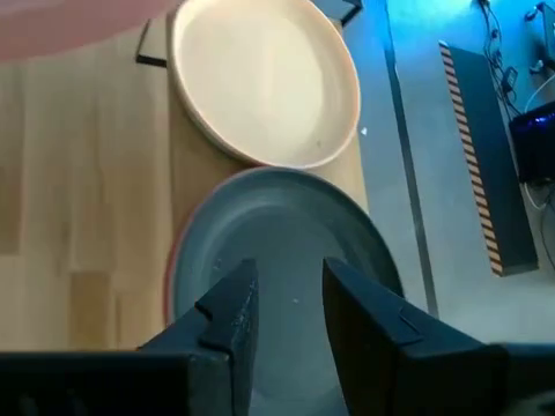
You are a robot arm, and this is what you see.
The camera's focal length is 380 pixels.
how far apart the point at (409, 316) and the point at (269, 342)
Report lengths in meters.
0.199
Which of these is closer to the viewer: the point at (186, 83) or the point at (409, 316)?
point at (409, 316)
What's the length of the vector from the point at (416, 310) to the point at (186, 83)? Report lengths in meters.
0.283
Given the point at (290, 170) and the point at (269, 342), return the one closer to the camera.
point at (269, 342)
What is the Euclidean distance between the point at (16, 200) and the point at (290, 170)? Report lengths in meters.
0.272
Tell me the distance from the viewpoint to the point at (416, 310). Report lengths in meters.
0.074
